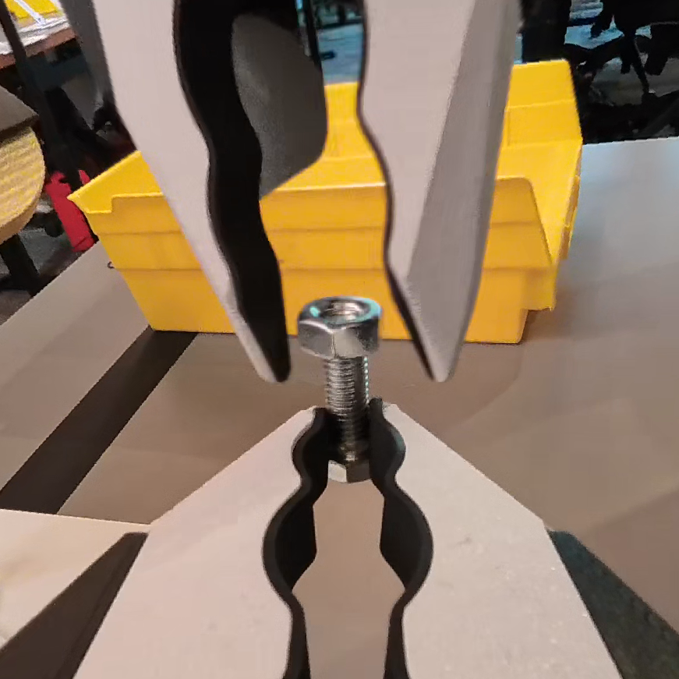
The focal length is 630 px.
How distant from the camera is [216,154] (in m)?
0.132

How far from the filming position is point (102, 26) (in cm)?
13.7

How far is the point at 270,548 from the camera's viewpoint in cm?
8.7

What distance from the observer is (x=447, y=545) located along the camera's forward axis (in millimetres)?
87

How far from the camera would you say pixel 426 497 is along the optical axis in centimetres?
9.8

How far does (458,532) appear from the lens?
0.294 ft

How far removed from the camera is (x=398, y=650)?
0.069m
